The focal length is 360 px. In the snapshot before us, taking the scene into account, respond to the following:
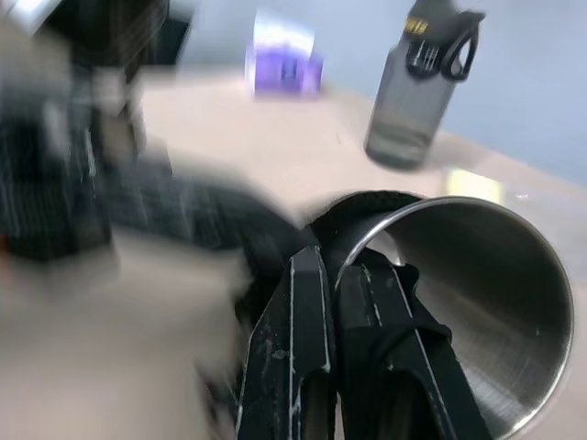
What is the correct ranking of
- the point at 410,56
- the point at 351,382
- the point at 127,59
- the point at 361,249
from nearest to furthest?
1. the point at 351,382
2. the point at 361,249
3. the point at 127,59
4. the point at 410,56

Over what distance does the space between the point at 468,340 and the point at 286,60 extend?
57.7 centimetres

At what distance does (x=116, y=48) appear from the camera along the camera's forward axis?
115 millimetres

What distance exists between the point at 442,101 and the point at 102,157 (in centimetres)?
39.3

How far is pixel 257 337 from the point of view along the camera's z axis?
64 millimetres

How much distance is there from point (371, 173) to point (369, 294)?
1.269 ft

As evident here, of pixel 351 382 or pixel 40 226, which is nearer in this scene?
pixel 351 382

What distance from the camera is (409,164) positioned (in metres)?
0.443

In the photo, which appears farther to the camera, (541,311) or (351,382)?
(541,311)

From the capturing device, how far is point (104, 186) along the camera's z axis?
9.8 cm

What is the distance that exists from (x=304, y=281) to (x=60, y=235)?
0.071 m

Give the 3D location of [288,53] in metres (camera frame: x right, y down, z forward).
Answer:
(-0.003, -0.284, 0.608)

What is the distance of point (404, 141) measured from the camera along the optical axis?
17.11 inches

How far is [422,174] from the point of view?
0.456 metres

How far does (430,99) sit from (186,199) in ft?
1.244

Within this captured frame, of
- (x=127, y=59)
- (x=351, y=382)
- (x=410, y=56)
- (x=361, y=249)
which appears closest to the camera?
(x=351, y=382)

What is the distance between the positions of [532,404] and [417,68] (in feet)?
1.230

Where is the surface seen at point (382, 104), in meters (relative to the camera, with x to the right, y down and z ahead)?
(0.113, -0.143, 0.440)

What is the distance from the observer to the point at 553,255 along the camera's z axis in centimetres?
9.5

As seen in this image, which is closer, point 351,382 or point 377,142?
point 351,382

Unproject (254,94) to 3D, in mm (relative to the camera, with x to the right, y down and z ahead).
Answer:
(-62, -221, 629)

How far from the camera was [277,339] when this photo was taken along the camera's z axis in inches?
2.46

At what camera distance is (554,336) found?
0.102 meters
